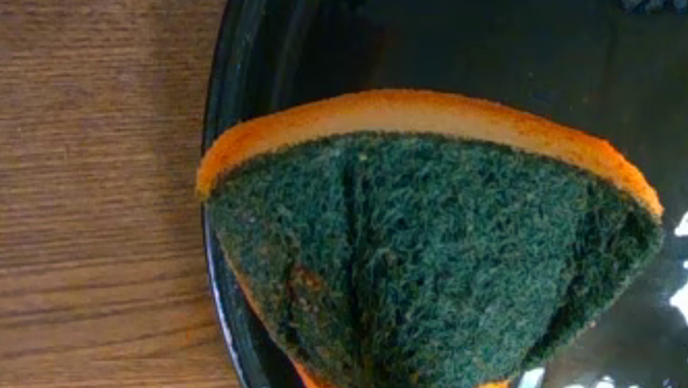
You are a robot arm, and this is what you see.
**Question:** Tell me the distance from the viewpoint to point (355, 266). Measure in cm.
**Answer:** 7.5cm

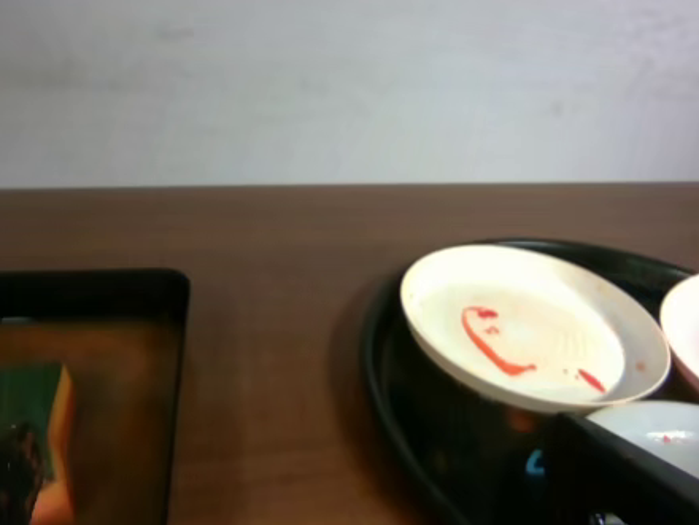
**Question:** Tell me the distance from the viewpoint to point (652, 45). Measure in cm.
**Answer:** 63.5cm

